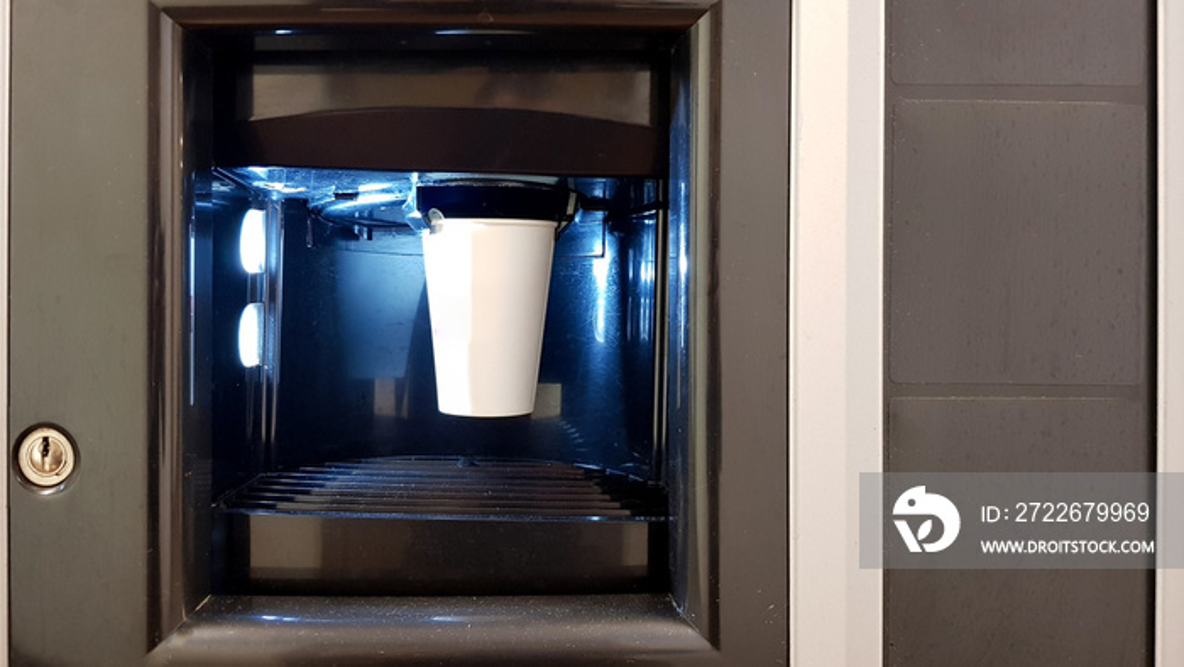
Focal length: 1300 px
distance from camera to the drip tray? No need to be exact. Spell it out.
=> five hundred eighty-seven millimetres
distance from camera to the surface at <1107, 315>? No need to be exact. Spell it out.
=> five hundred sixty-seven millimetres
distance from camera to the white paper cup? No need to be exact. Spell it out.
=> five hundred ninety-nine millimetres
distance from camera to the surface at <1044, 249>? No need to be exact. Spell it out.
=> five hundred sixty-six millimetres
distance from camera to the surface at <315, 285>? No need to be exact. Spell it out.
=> six hundred fifty millimetres
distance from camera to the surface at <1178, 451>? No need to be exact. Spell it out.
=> five hundred sixty-four millimetres
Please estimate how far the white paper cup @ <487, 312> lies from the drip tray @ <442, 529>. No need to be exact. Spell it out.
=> one hundred one millimetres
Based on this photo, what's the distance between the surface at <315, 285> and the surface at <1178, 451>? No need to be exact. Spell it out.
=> four hundred nine millimetres
